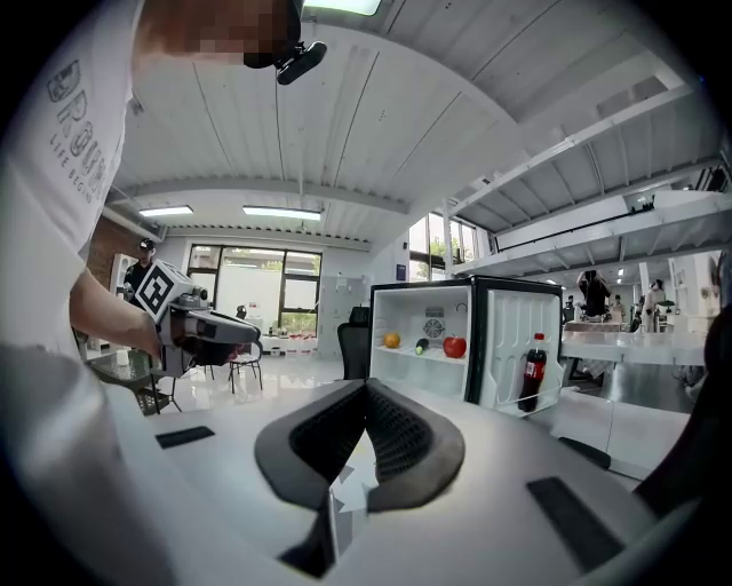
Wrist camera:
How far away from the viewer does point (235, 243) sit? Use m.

Approx. 3.542 m

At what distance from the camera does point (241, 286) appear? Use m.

Approx. 3.537 m

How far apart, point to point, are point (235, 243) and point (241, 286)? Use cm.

Approx. 111.3 cm

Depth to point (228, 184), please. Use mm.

Approx. 1831 mm

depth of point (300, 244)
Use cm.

Approx. 397.7 cm

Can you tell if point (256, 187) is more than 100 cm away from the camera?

Yep

